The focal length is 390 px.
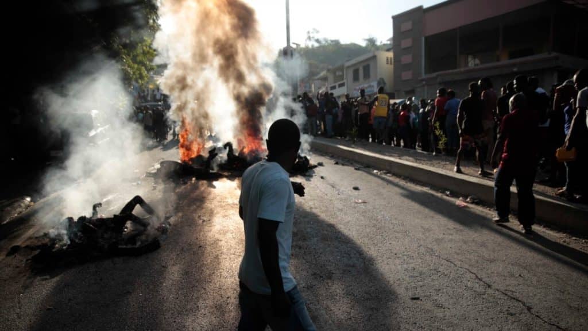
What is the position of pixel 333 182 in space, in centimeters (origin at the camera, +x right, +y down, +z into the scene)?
(86, 37, 848)

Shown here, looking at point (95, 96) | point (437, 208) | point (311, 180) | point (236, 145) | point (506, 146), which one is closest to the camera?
point (506, 146)

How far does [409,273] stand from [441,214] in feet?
7.69

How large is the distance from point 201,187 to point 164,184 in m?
0.99

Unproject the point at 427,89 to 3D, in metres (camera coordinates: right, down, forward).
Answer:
(8.15, -4.65, 23.72)

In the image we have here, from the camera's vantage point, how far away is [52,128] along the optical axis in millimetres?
12758

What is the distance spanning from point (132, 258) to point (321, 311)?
8.07 ft

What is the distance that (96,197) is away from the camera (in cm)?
776

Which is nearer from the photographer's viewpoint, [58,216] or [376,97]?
[58,216]

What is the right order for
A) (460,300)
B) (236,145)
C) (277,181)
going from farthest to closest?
(236,145) > (460,300) > (277,181)

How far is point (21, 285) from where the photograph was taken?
3992mm

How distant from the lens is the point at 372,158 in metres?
10.5

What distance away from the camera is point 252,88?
1231cm

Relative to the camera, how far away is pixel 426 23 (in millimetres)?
27641

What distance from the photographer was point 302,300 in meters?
1.90

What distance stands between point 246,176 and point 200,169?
7724mm

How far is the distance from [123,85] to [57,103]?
5.12m

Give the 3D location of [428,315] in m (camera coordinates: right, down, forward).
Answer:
(1.06, 1.18, 3.06)

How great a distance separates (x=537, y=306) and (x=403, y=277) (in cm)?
109

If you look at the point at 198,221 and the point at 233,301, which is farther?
the point at 198,221

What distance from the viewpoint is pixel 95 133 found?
1408 cm

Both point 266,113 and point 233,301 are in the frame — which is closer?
point 233,301

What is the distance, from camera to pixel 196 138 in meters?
12.0
